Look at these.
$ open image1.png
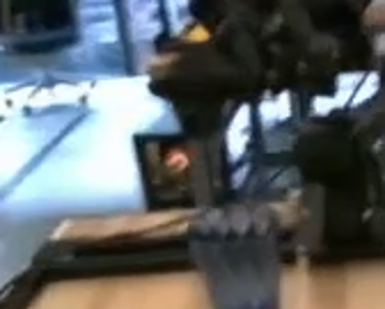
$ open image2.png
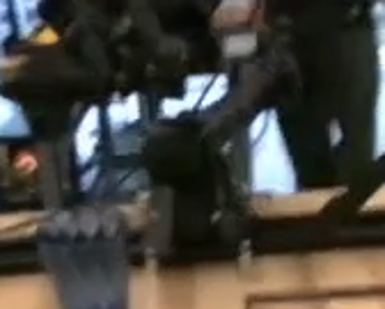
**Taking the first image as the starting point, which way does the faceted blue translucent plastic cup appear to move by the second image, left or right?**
left

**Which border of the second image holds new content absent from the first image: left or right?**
right

